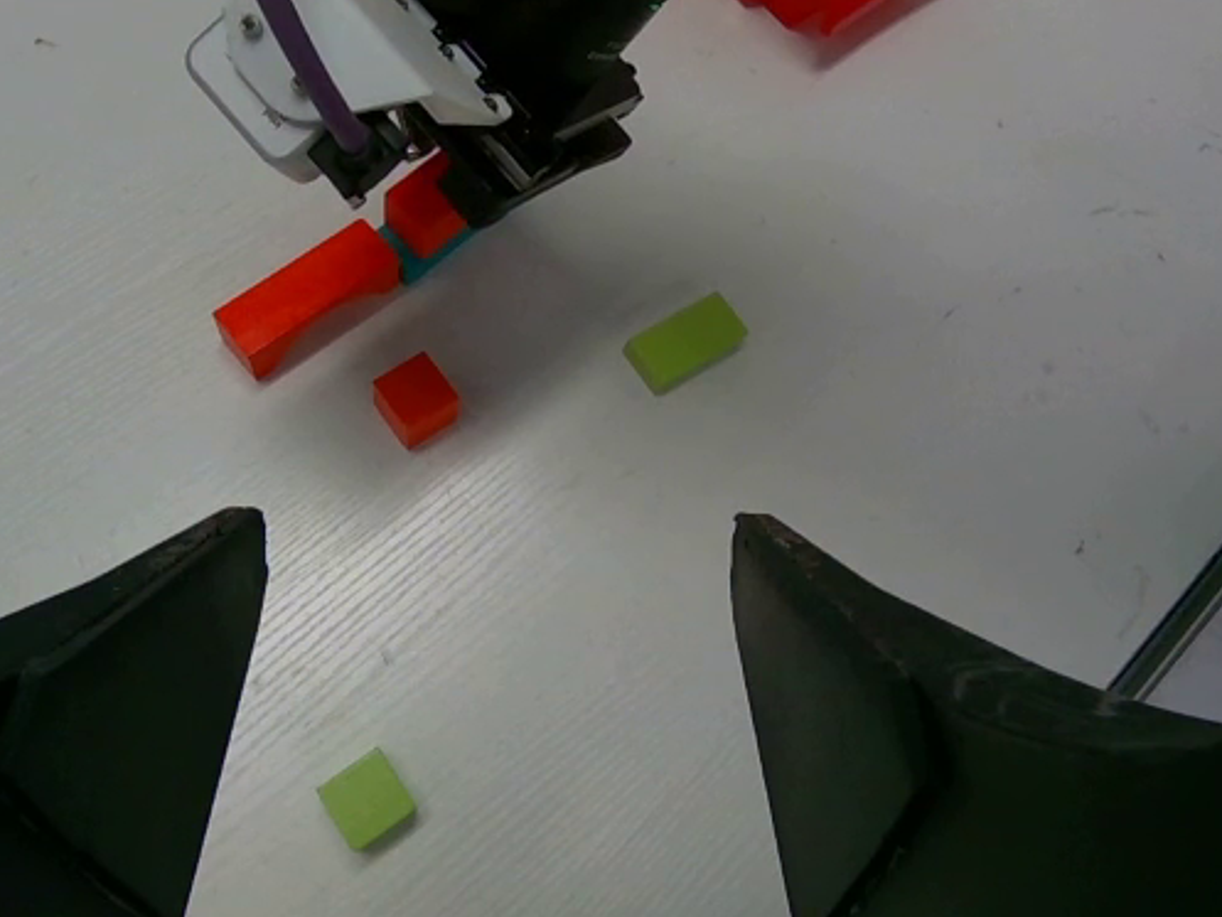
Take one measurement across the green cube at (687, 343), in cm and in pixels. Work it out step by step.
Actual span ~ 2.7 cm
Edges: (671, 317), (703, 370)
Span in pixels = sqrt((703 - 671)**2 + (370 - 317)**2) = 62 px
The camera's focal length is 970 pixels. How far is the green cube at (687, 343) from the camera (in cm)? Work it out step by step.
Depth = focal length * actual span / span in pixels = 970 * 2.7 / 62 = 42.2 cm
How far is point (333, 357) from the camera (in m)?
0.41
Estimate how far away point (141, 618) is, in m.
0.10
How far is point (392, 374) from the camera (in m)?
0.38
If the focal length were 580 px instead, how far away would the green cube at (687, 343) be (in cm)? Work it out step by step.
Depth = focal length * actual span / span in pixels = 580 * 2.7 / 62 = 25.3 cm
